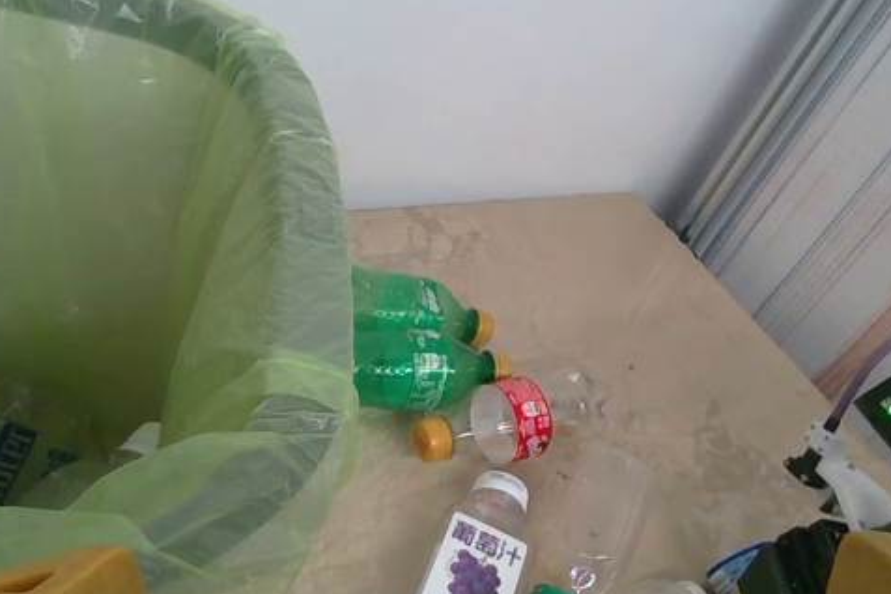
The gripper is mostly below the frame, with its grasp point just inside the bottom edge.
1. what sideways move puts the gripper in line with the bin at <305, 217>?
5.0 cm left
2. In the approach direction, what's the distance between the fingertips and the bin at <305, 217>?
Approximately 13.0 cm
